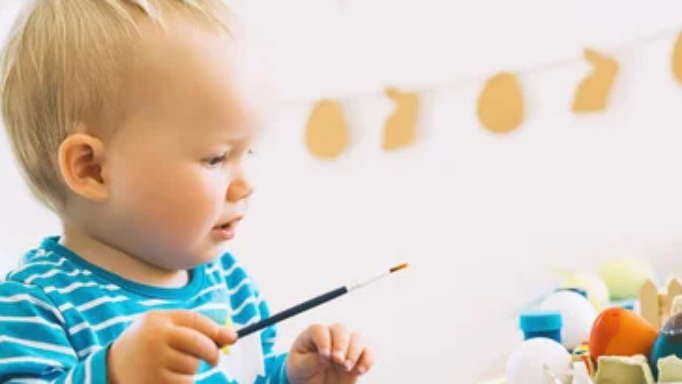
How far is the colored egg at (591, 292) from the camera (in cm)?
150.8
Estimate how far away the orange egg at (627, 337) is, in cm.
83.3
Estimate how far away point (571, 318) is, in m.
1.166
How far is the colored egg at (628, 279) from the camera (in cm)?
163.7
